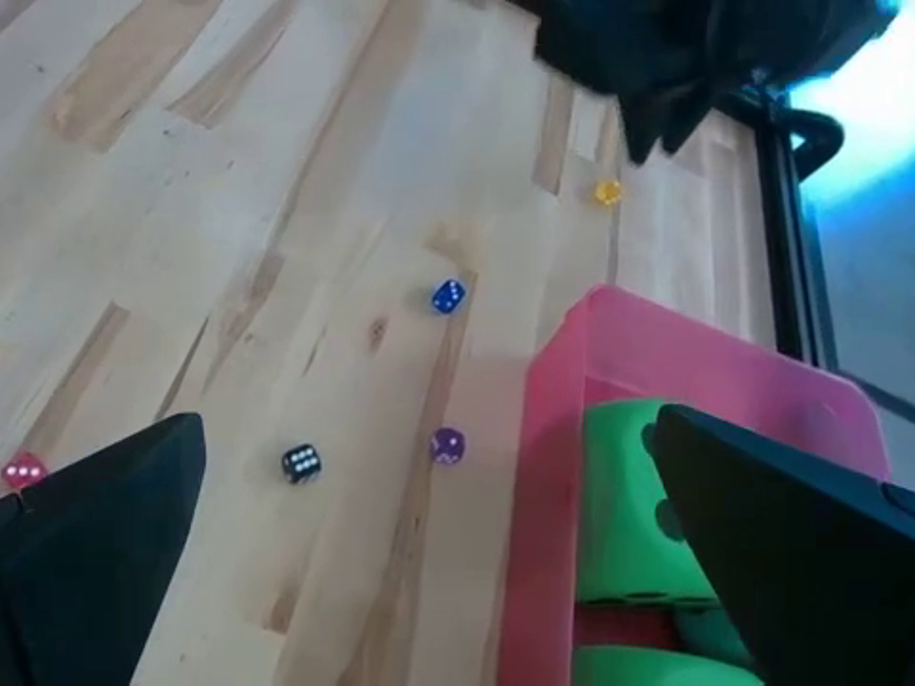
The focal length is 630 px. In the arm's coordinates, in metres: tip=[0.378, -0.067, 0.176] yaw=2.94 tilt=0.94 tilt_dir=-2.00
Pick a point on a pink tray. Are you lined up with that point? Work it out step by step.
Pink tray: at (628, 351)
Spot straight below the gripper: (282, 603)
Offset right in the picture ~ 0.178 m
Offset up in the picture ~ 0.135 m
Picture right, in the arm's axes = (cos(yaw), sin(yaw)) = (cos(2.94), sin(2.94)) = (-0.980, 0.200)
Picture up, in the arm's axes = (-sin(yaw), cos(yaw)) = (-0.200, -0.980)
Move = offset right * picture right + offset up * picture up = 0.178 * (-0.980, 0.200) + 0.135 * (-0.200, -0.980) = (-0.201, -0.097) m
New position = tip + move = (0.378, -0.067) + (-0.201, -0.097) = (0.177, -0.164) m
Length of the move = sqrt((-0.201)**2 + (-0.097)**2) = 0.223 m
Lined up (within 0.02 m)? 0.223 >= 0.02, so no
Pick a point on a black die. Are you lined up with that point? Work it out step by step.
Black die: at (302, 460)
Spot straight below the gripper: (282, 603)
Offset right in the picture ~ 0.002 m
Offset up in the picture ~ 0.059 m
Picture right, in the arm's axes = (cos(yaw), sin(yaw)) = (cos(2.94), sin(2.94)) = (-0.980, 0.200)
Picture up, in the arm's axes = (-sin(yaw), cos(yaw)) = (-0.200, -0.980)
Move = offset right * picture right + offset up * picture up = 0.002 * (-0.980, 0.200) + 0.059 * (-0.200, -0.980) = (-0.014, -0.057) m
New position = tip + move = (0.378, -0.067) + (-0.014, -0.057) = (0.364, -0.124) m
Length of the move = sqrt((-0.014)**2 + (-0.057)**2) = 0.059 m
Lined up (within 0.02 m)? 0.059 >= 0.02, so no
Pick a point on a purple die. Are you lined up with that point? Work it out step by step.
Purple die: at (447, 439)
Spot straight below the gripper: (282, 603)
Offset right in the picture ~ 0.074 m
Offset up in the picture ~ 0.078 m
Picture right, in the arm's axes = (cos(yaw), sin(yaw)) = (cos(2.94), sin(2.94)) = (-0.980, 0.200)
Picture up, in the arm's axes = (-sin(yaw), cos(yaw)) = (-0.200, -0.980)
Move = offset right * picture right + offset up * picture up = 0.074 * (-0.980, 0.200) + 0.078 * (-0.200, -0.980) = (-0.088, -0.062) m
New position = tip + move = (0.378, -0.067) + (-0.088, -0.062) = (0.290, -0.129) m
Length of the move = sqrt((-0.088)**2 + (-0.062)**2) = 0.108 m
Lined up (within 0.02 m)? 0.108 >= 0.02, so no
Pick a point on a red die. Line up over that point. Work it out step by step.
Red die: at (18, 465)
Spot straight below the gripper: (282, 603)
Offset right in the picture ~ -0.111 m
Offset up in the picture ~ 0.045 m
Picture right, in the arm's axes = (cos(yaw), sin(yaw)) = (cos(2.94), sin(2.94)) = (-0.980, 0.200)
Picture up, in the arm's axes = (-sin(yaw), cos(yaw)) = (-0.200, -0.980)
Move = offset right * picture right + offset up * picture up = -0.111 * (-0.980, 0.200) + 0.045 * (-0.200, -0.980) = (0.100, -0.066) m
New position = tip + move = (0.378, -0.067) + (0.100, -0.066) = (0.478, -0.133) m
Length of the move = sqrt(0.100**2 + (-0.066)**2) = 0.120 m
Lined up before the move (within 0.02 m)? 0.120 >= 0.02, so no
